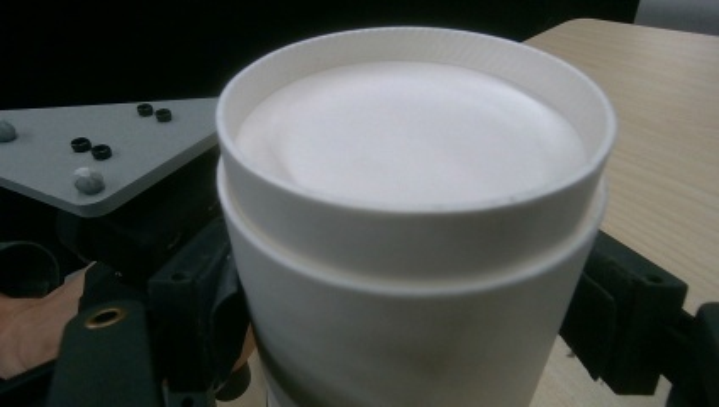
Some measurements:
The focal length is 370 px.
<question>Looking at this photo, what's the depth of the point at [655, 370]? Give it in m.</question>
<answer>approximately 0.069 m</answer>
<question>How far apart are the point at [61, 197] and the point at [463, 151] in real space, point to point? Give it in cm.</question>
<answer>approximately 9.6 cm</answer>
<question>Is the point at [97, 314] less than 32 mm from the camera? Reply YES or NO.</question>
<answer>NO</answer>
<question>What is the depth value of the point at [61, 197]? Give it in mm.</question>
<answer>approximately 91 mm</answer>
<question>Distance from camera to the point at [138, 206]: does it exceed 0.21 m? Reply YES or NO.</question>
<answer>NO</answer>
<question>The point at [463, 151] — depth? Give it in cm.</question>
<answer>approximately 6.3 cm</answer>
